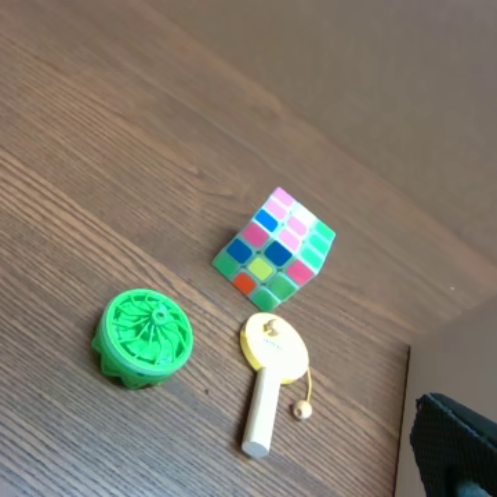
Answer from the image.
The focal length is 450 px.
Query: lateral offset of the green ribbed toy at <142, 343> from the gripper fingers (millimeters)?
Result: left: 28
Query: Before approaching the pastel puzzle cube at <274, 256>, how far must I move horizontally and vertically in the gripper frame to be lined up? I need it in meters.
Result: right: 0.050 and down: 0.062
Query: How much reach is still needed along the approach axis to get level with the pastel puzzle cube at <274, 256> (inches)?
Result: 7.6
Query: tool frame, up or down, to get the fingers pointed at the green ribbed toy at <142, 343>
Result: down
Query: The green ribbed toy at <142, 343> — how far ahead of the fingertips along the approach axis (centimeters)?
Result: 11.8
